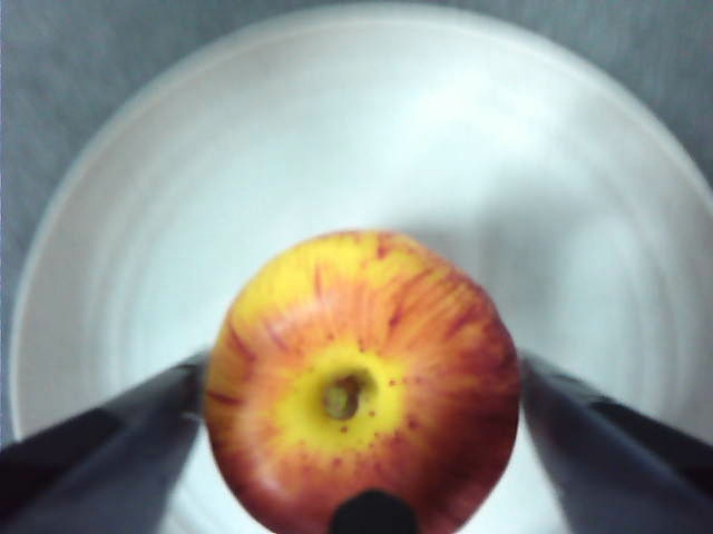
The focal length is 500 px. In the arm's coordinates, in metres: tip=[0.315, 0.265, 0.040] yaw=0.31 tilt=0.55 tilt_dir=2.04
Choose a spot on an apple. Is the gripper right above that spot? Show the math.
Apple: at (362, 439)
Going straight down, the gripper lands at: (364, 362)
Error right in the image ≈ 0.003 m
Error up in the image ≈ -0.014 m
Image right, in the arm's axes = (cos(yaw), sin(yaw)) = (cos(0.31), sin(0.31)) = (0.952, 0.305)
Image up, in the arm's axes = (-sin(yaw), cos(yaw)) = (-0.305, 0.952)
Move = error right · image right + error up · image up = 0.003 · (0.952, 0.305) + (-0.014) · (-0.305, 0.952) = (0.007, -0.012) m
Target = tip + move = (0.315, 0.265) + (0.007, -0.012) = (0.322, 0.253) m
Length of the move = √(0.007² + (-0.012)²) = 0.014 m
Lined up (within 0.02 m)? 0.014 < 0.02, so yes
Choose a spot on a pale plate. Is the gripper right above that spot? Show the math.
Pale plate: at (557, 200)
Going straight down, the gripper lands at: (364, 362)
Error right in the image ≈ 0.059 m
Error up in the image ≈ 0.052 m
Image right, in the arm's axes = (cos(yaw), sin(yaw)) = (cos(0.31), sin(0.31)) = (0.952, 0.305)
Image up, in the arm's axes = (-sin(yaw), cos(yaw)) = (-0.305, 0.952)
Move = error right · image right + error up · image up = 0.059 · (0.952, 0.305) + 0.052 · (-0.305, 0.952) = (0.040, 0.067) m
Target = tip + move = (0.315, 0.265) + (0.040, 0.067) = (0.355, 0.332) m
Length of the move = √(0.040² + 0.067²) = 0.078 m
Lined up (within 0.02 m)? 0.078 ≥ 0.02, so no
